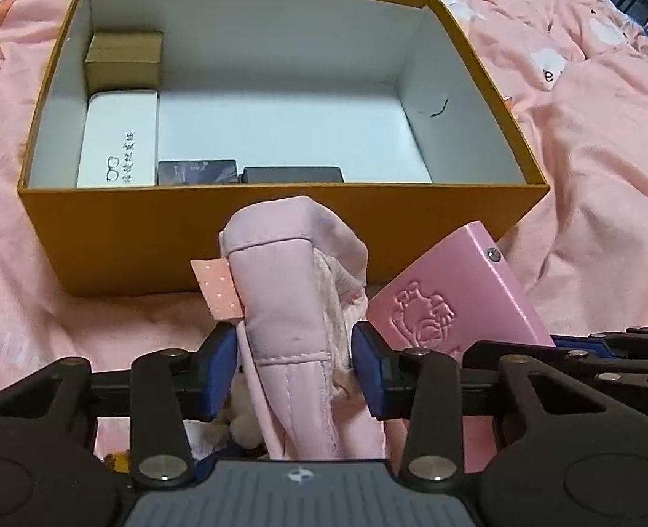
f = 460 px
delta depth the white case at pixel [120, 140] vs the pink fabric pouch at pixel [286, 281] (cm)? 14.7
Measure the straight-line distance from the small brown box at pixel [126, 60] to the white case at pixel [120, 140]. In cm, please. 6.4
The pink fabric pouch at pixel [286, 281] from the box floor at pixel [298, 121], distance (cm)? 26.9
